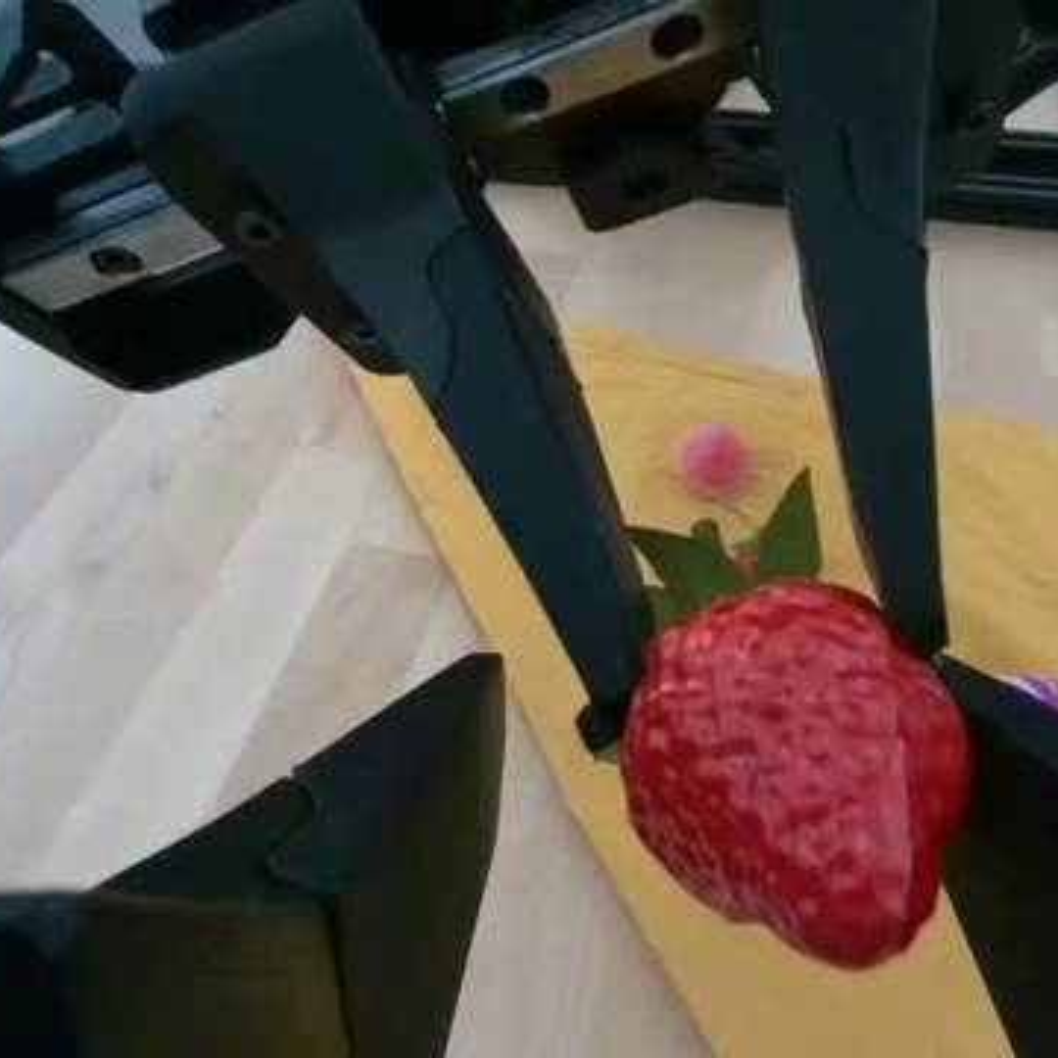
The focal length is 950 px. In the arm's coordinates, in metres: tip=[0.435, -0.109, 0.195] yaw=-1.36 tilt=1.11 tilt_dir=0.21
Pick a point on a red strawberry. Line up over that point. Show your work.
Red strawberry: at (797, 750)
Going straight down, the gripper lands at: (712, 702)
Error right in the image: about 0.004 m
Error up in the image: about -0.021 m
Image right, in the arm's axes = (cos(yaw), sin(yaw)) = (cos(-1.36), sin(-1.36)) = (0.209, -0.978)
Image up, in the arm's axes = (-sin(yaw), cos(yaw)) = (0.978, 0.209)
Move = error right * image right + error up * image up = 0.004 * (0.209, -0.978) + (-0.021) * (0.978, 0.209) = (-0.020, -0.008) m
Goal = tip + move = (0.435, -0.109) + (-0.020, -0.008) = (0.415, -0.117) m
Distance to move = sqrt((-0.020)^2 + (-0.008)^2) = 0.022 m
Lined up already (within 0.02 m)? 0.022 >= 0.02, so no
